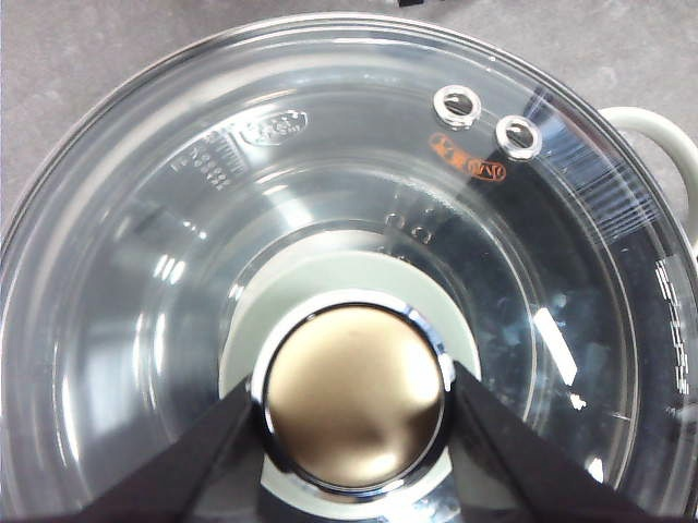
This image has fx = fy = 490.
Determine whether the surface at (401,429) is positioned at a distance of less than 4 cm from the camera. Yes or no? No.
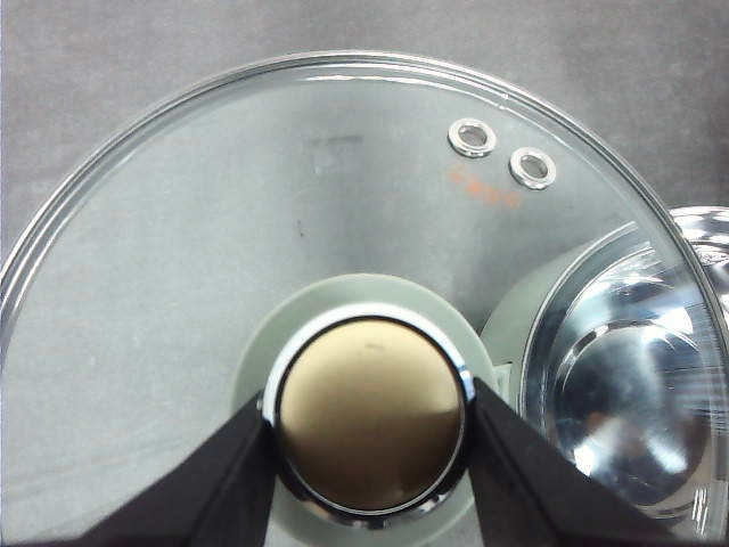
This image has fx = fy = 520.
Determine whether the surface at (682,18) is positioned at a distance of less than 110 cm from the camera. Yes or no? Yes.
